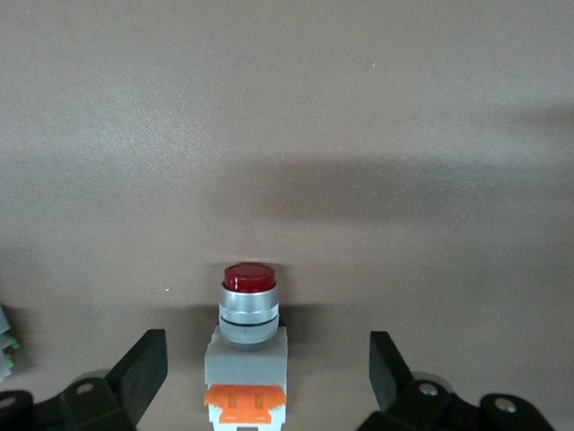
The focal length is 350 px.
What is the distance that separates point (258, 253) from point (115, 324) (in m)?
0.083

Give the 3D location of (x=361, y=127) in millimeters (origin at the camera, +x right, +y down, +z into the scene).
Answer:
(34, -44, 166)

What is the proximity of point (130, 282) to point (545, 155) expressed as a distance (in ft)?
0.712

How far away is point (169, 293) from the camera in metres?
0.176

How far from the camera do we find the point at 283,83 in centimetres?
16.1

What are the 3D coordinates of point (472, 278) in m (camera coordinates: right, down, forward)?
(0.095, 0.031, 0.181)

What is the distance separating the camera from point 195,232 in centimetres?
17.1

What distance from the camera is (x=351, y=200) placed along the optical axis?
6.76 inches

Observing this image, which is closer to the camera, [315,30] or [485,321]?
[315,30]

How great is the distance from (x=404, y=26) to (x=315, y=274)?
0.125 meters

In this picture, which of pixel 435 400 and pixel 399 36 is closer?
pixel 435 400

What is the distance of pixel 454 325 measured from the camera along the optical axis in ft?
0.606

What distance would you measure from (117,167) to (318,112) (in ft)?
0.324

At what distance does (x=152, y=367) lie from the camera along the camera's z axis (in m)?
0.139

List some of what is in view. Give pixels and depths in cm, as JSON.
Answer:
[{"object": "red button", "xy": [248, 334], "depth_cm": 15.5}]

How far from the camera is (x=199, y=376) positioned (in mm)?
185

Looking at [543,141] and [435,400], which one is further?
[543,141]

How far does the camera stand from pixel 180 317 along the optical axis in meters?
0.178
